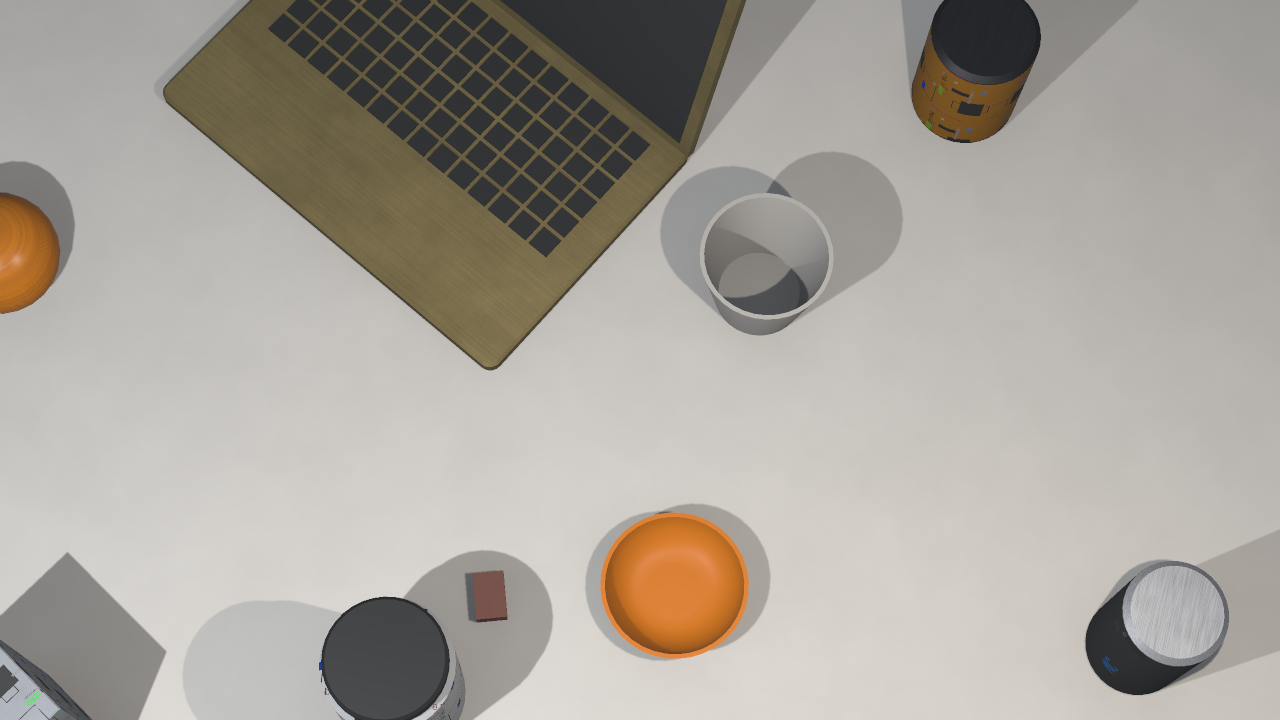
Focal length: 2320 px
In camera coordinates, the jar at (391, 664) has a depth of one hundred forty centimetres.
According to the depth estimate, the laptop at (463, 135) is one hundred sixty-three centimetres from the camera.
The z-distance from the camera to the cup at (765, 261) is one hundred sixty-two centimetres.
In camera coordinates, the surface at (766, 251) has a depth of one hundred sixty-two centimetres.
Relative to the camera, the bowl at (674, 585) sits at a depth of one hundred fifty-five centimetres.
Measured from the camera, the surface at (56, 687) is one hundred forty-eight centimetres away.
